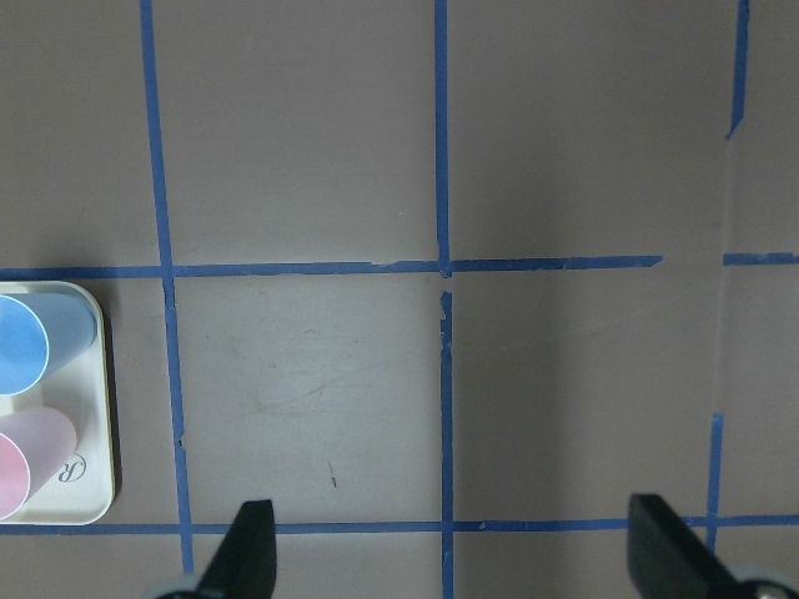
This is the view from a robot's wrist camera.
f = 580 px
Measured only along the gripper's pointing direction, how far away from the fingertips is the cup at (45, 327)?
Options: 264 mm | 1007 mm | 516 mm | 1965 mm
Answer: 264 mm
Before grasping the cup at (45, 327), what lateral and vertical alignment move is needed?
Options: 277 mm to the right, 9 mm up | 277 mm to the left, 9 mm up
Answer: 277 mm to the left, 9 mm up
